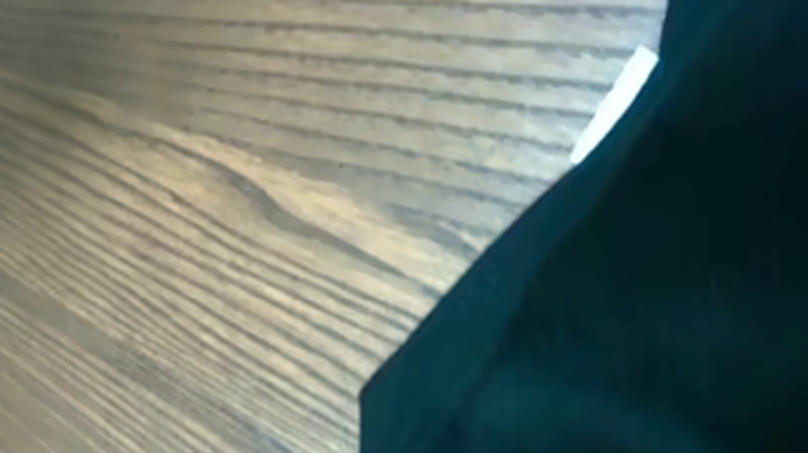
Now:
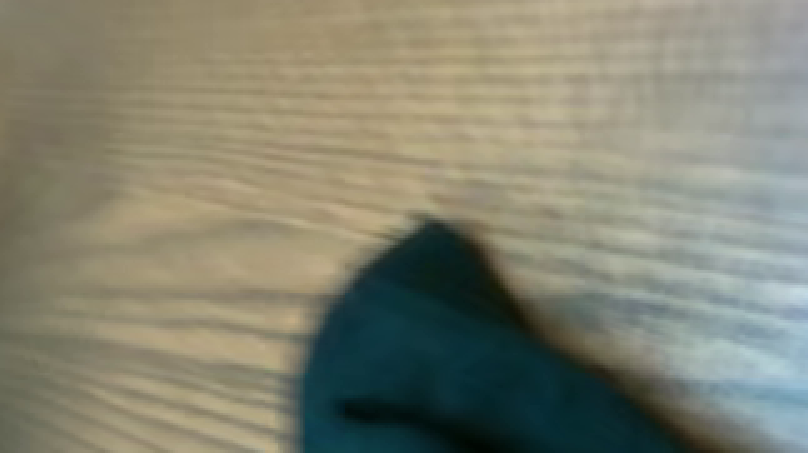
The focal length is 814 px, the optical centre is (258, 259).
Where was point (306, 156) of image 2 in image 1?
out of view
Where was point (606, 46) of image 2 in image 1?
out of view
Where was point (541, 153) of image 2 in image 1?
out of view
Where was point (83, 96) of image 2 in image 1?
out of view
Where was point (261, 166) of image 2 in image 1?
out of view
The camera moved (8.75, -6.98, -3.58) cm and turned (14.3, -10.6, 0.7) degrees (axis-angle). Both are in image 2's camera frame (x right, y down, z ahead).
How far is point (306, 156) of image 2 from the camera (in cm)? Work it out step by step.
Match in image 1: out of view, so can't triangulate
Depth by eye ≈ 21.0 cm
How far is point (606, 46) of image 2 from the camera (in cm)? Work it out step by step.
Match in image 1: out of view, so can't triangulate
Depth by eye ≈ 15.2 cm
